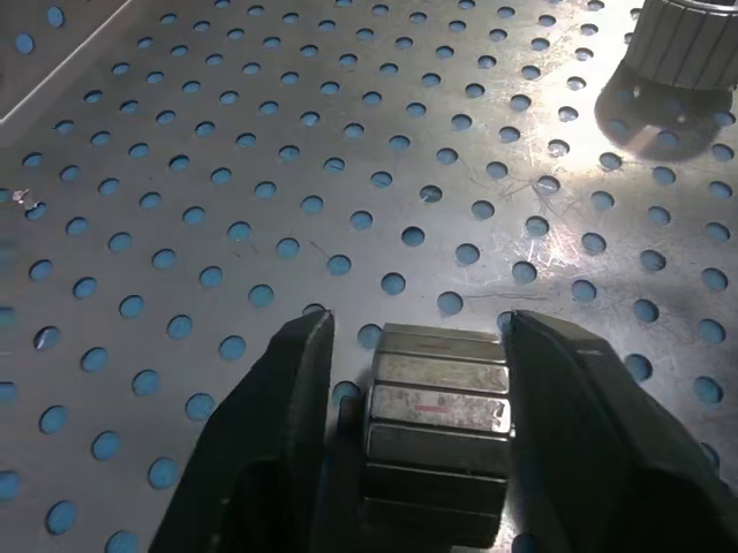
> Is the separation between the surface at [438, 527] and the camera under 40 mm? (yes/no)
no
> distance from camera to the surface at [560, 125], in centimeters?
roughly 13.8 cm
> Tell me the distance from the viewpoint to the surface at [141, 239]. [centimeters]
roughly 12.6 cm
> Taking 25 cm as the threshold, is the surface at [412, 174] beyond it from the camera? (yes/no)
no
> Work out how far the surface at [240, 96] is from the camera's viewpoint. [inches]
roughly 6.0 in
